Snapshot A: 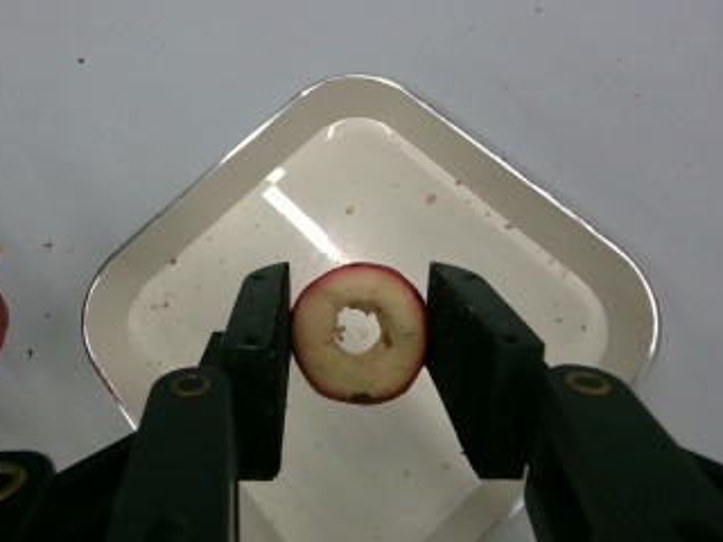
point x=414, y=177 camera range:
8 inches
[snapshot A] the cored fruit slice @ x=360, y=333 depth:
7 inches
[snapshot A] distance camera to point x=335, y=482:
6 inches
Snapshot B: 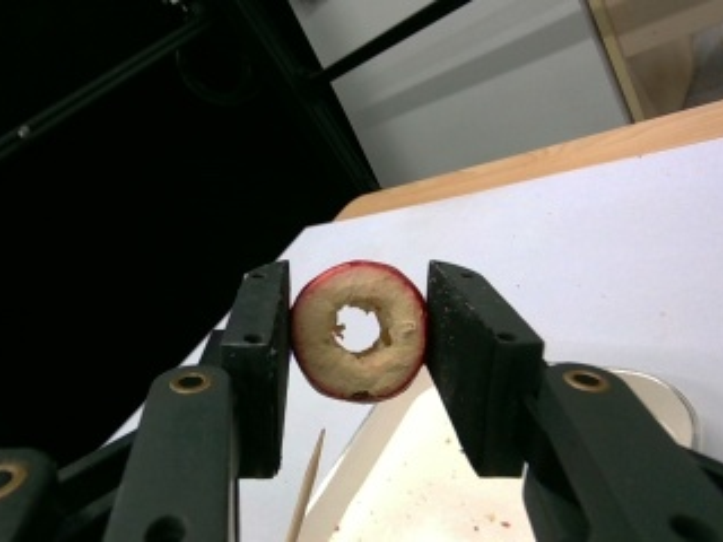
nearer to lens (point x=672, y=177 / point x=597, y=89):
point x=672, y=177
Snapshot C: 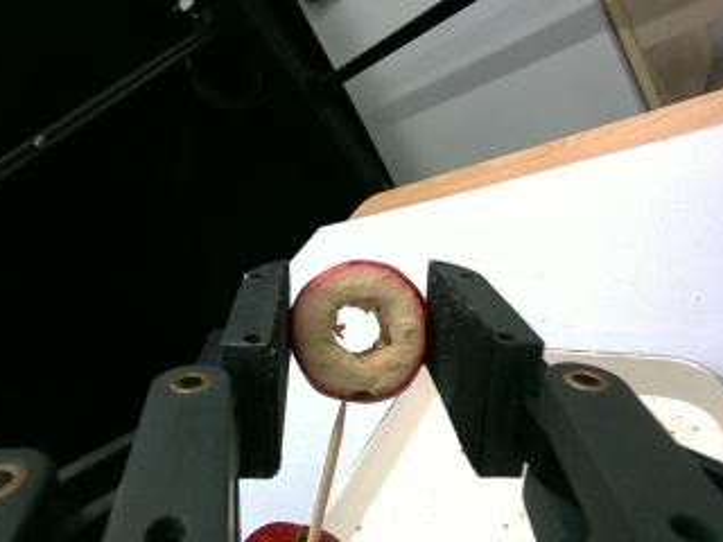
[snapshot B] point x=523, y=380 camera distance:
3 inches
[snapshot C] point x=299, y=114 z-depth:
55 inches
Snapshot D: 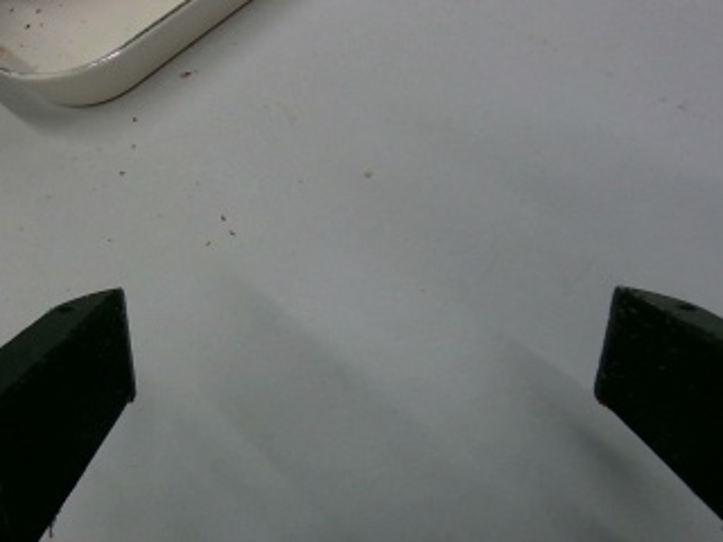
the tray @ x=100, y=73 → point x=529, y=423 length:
6 inches
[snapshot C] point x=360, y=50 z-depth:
62 inches
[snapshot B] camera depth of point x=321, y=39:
63 inches
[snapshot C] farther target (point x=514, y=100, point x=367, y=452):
point x=514, y=100
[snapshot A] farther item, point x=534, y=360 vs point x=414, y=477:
point x=414, y=477
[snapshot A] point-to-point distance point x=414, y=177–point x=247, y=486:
5 inches
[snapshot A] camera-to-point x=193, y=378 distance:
3 inches
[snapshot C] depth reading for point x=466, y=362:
3 inches
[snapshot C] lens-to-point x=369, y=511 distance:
10 inches
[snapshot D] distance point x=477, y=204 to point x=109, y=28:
6 inches
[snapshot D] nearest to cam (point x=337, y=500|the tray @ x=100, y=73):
point x=337, y=500
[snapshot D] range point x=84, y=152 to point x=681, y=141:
7 inches
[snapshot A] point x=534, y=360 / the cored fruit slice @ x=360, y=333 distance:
4 inches
